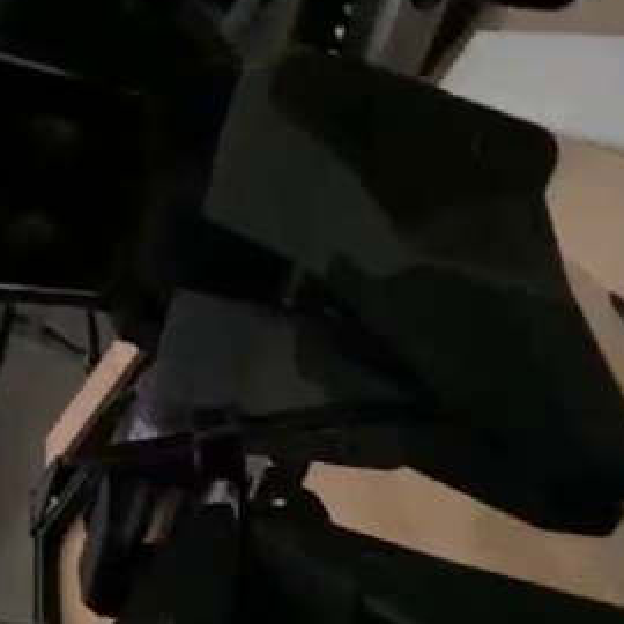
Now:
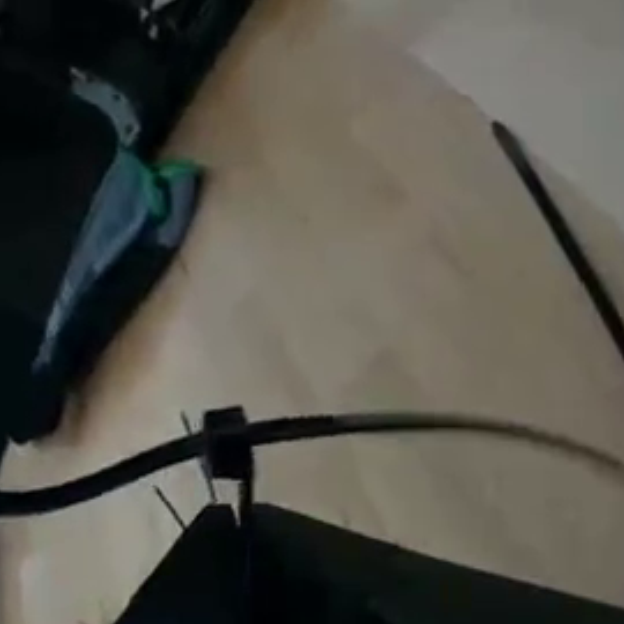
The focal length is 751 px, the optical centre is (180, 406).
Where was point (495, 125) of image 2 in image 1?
[612, 296]
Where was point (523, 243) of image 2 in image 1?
out of view
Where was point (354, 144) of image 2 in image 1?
hidden
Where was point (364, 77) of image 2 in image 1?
hidden
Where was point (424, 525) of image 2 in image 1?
out of view
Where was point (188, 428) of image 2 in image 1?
hidden
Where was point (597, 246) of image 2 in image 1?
out of view
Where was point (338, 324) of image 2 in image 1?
hidden
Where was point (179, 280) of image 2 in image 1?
hidden
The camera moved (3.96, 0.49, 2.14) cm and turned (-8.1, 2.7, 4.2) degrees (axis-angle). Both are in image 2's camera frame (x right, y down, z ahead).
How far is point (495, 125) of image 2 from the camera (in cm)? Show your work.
Match in image 1: (612, 296)
Lens distortion: small
With the camera's turn undone = (612, 296) rotated by (8.1, -2.7, -4.2) degrees = (567, 158)
Parallax in x = 567 − 495 = 72 px
Pixels from centre = 567 − 180 = 387 px
Depth = (focal length × move right − pixels from centre × move ahead) / parallax = (751 × 3.96 − 387 × 2.14) / 72 = (2973.96 − 828.18) / 72 = 2145.78 / 72 = 29.8 cm
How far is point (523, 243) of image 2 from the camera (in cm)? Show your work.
Match in image 1: out of view, so can't triangulate
Estimated depth ≈ 26.8 cm
